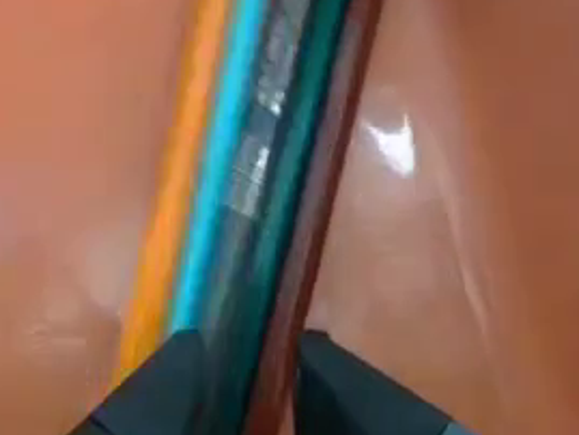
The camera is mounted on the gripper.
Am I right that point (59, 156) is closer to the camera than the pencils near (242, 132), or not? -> no
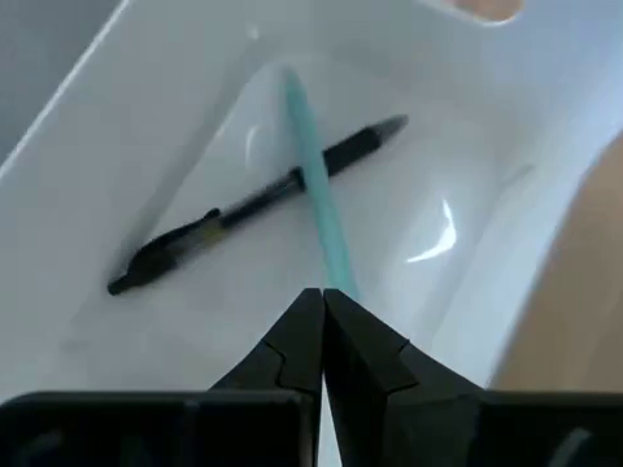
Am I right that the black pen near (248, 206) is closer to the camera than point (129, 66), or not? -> no
